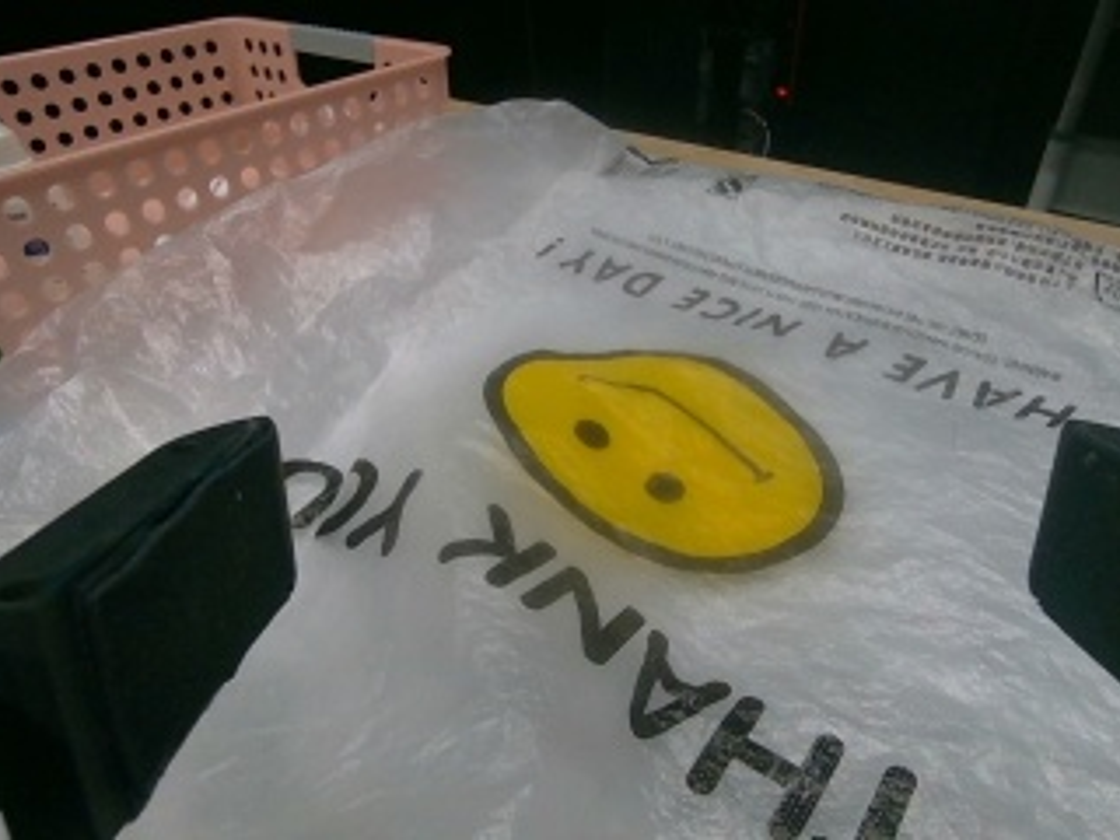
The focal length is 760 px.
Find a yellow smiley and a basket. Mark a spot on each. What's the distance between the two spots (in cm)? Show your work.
Yellow smiley: at (652, 435), depth ≈ 24.5 cm
Basket: at (54, 215), depth ≈ 27.4 cm
Offset across the image ≈ 22.9 cm
Depth offset = 27.4 - 24.5 = 2.9 cm
Total distance = √(offset across the image² + depth offset²) = √(22.9² + 2.9²) = 23.1 cm
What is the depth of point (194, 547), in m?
0.068
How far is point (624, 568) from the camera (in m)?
0.206
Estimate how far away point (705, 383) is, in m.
0.266
